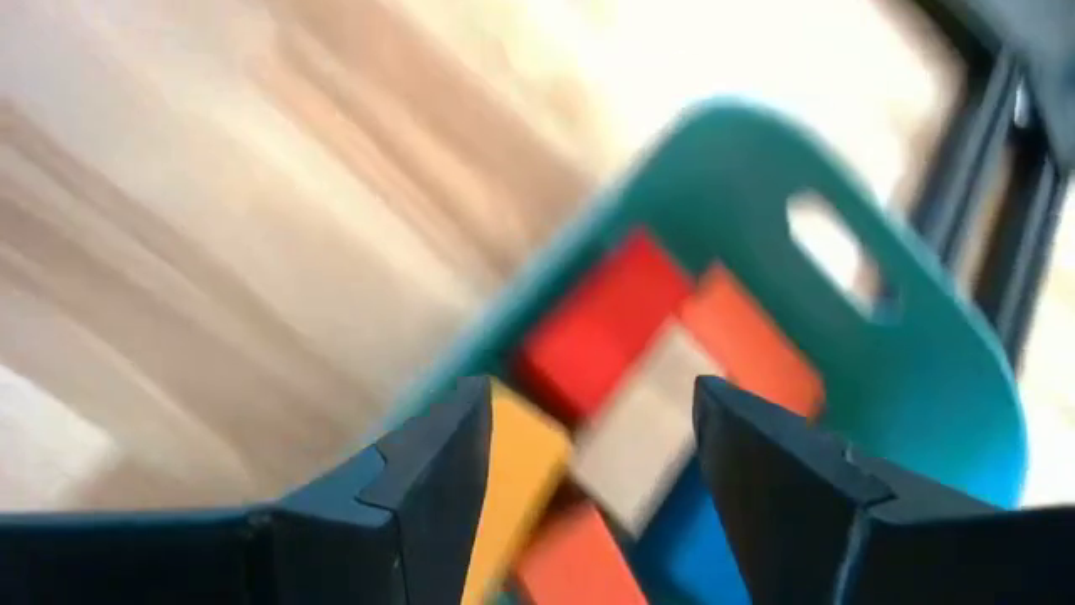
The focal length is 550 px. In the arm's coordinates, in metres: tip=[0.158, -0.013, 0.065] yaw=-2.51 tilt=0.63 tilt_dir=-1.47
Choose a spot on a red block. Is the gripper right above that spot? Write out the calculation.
Red block: pixel (588, 341)
Spot straight below the gripper: (526, 398)
Error right in the picture ≈ 0.021 m
Error up in the picture ≈ 0.017 m
Picture right, in the arm's axes = (cos(yaw), sin(yaw)) = (cos(-2.51), sin(-2.51)) = (-0.807, -0.590)
Picture up, in the arm's axes = (-sin(yaw), cos(yaw)) = (0.590, -0.807)
Move = error right * picture right + error up * picture up = 0.021 * (-0.807, -0.590) + 0.017 * (0.590, -0.807) = (-0.007, -0.026) m
New position = tip + move = (0.158, -0.013) + (-0.007, -0.026) = (0.151, -0.039) m
Distance to move = sqrt((-0.007)^2 + (-0.026)^2) = 0.027 m
Lined up (within 0.02 m)? 0.027 >= 0.02, so no
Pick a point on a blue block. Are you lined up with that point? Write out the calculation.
Blue block: pixel (681, 555)
Spot straight below the gripper: (526, 398)
Error right in the picture ≈ 0.052 m
Error up in the picture ≈ -0.048 m
Picture right, in the arm's axes = (cos(yaw), sin(yaw)) = (cos(-2.51), sin(-2.51)) = (-0.807, -0.590)
Picture up, in the arm's axes = (-sin(yaw), cos(yaw)) = (0.590, -0.807)
Move = error right * picture right + error up * picture up = 0.052 * (-0.807, -0.590) + (-0.048) * (0.590, -0.807) = (-0.070, 0.008) m
New position = tip + move = (0.158, -0.013) + (-0.070, 0.008) = (0.088, -0.005) m
Distance to move = sqrt((-0.070)^2 + 0.008^2) = 0.070 m
Lined up (within 0.02 m)? 0.070 >= 0.02, so no
